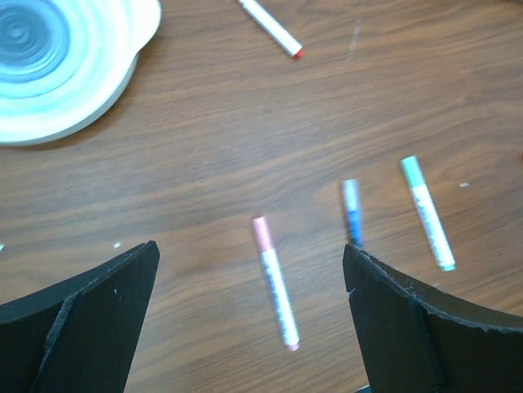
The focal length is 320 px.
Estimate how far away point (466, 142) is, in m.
0.34
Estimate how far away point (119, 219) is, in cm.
26.8
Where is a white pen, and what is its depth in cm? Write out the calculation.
Position in the image: (267, 253)
Edges: (258, 218), (294, 350)
Span in pixels = sqrt((294 - 258)^2 + (350 - 218)^2) = 137 px
True span: about 12.4 cm
Depth = focal length * true span / span in pixels = 320 * 12.4 / 137 = 29.0 cm
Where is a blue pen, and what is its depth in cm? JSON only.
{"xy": [351, 196], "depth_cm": 30.6}
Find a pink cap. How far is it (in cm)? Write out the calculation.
Position in the image: (260, 225)
Edges: (258, 218), (267, 249)
Span in pixels = sqrt((267 - 258)^2 + (249 - 218)^2) = 32 px
True span: about 2.9 cm
Depth = focal length * true span / span in pixels = 320 * 2.9 / 32 = 29.0 cm
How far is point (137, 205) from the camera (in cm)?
27.1
